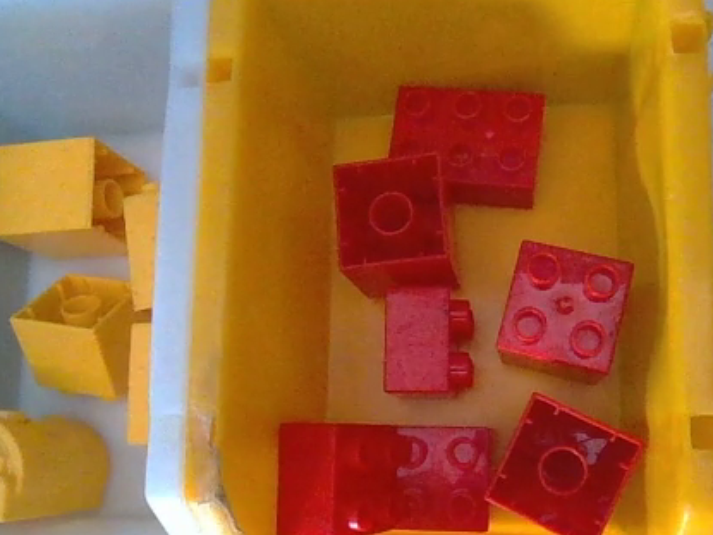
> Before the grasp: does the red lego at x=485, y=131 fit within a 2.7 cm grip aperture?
no
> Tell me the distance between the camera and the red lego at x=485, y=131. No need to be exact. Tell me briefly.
Around 21 cm.
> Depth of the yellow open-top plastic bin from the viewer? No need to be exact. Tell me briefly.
The yellow open-top plastic bin sits about 19 cm away.
